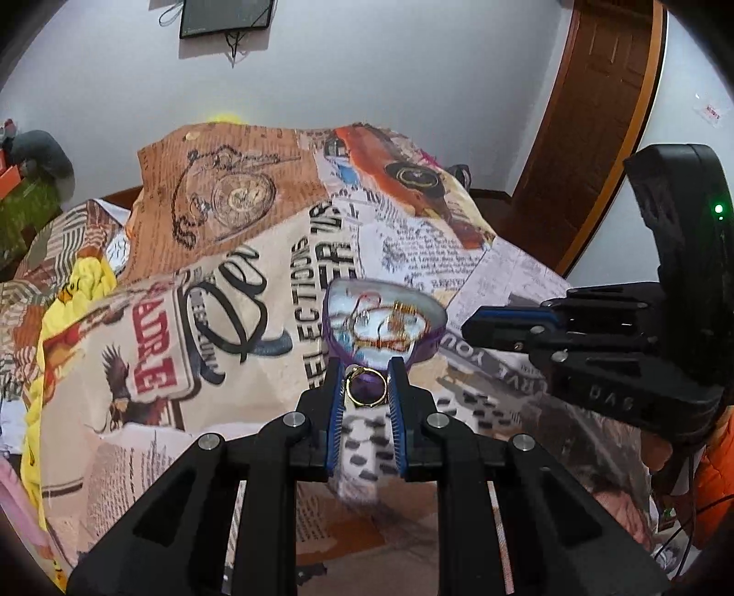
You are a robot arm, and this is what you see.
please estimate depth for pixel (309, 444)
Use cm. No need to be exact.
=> 7 centimetres
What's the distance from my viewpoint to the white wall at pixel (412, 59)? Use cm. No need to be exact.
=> 108 centimetres
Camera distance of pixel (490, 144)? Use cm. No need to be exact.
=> 166 centimetres
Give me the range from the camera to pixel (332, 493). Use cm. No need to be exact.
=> 12 centimetres
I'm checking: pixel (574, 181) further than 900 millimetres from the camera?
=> yes
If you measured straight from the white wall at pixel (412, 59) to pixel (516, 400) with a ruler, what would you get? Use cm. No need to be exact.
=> 159 centimetres
